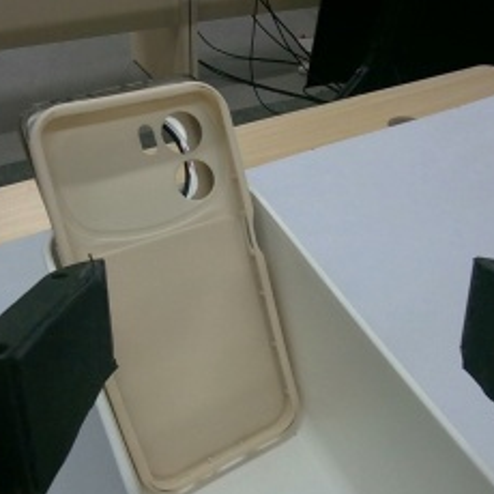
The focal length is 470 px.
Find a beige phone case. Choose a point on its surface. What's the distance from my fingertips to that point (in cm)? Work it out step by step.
Where the fingertips would meet: pixel (290, 282), depth ≈ 11.4 cm
Beige phone case: pixel (132, 149), depth ≈ 19.3 cm
Ahead = object depth - fingertip depth = 19.3 - 11.4 = 7.9 cm
Right of the fingertips ≈ -5.9 cm
Down from the fingertips ≈ -5.0 cm
Straight-line distance = √(ahead² + right² + down²) = √(7.9² + (-5.9)² + (-5.0)²) = 11.1 cm
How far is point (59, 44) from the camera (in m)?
2.229
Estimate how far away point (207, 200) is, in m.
0.209
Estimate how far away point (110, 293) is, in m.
0.195
